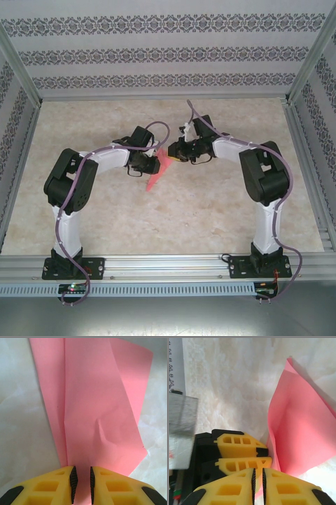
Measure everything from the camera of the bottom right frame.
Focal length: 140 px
the blurred silvery block seen at (171, 428) alignment move from the gripper axis: left 5.2 cm, then up 3.4 cm
the paper plane seen at (307, 432) alignment move from the gripper axis: right 4.4 cm, then up 1.1 cm
